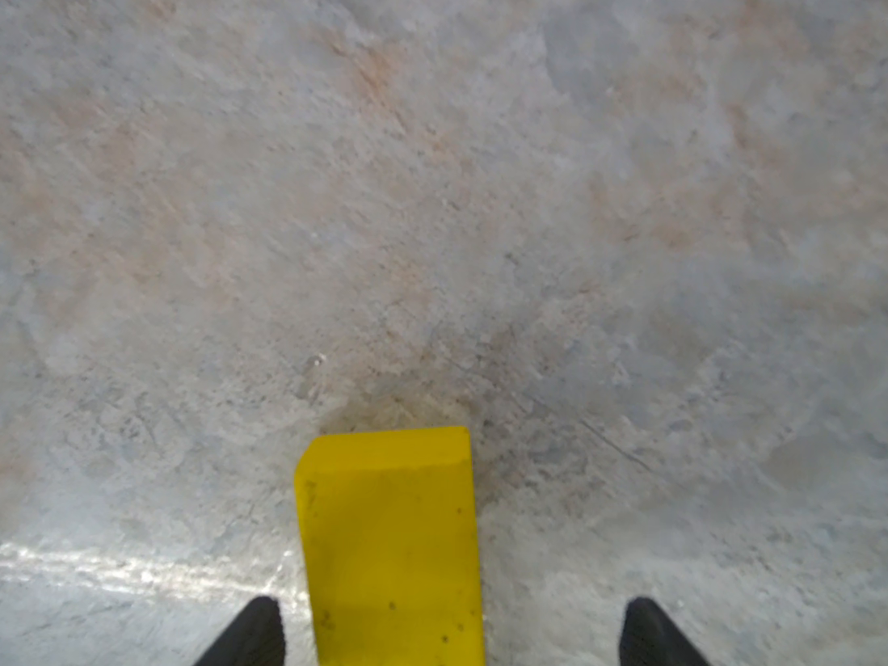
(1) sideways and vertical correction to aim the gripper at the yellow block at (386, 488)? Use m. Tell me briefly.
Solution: That's 0.013m left and 0.023m up.
